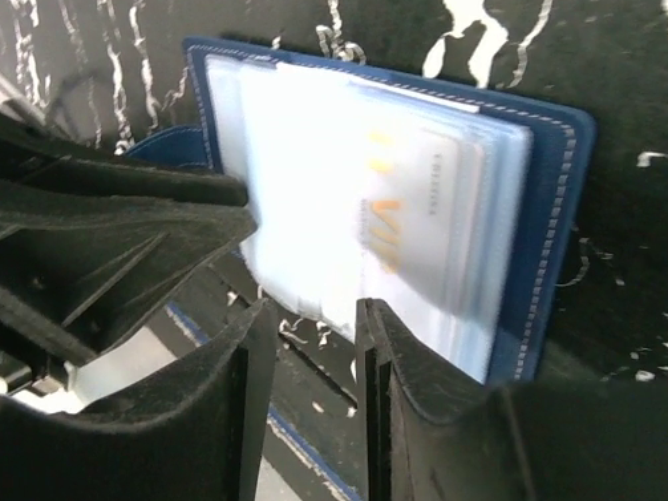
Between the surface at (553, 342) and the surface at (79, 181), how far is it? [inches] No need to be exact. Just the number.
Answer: 7
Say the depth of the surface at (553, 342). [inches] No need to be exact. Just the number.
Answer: 6
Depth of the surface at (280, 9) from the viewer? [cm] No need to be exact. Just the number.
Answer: 17
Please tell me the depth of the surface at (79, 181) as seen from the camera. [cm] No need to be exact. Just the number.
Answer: 19
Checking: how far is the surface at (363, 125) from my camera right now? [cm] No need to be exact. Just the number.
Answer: 15
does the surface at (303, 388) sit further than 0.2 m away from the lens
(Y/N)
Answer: Y.
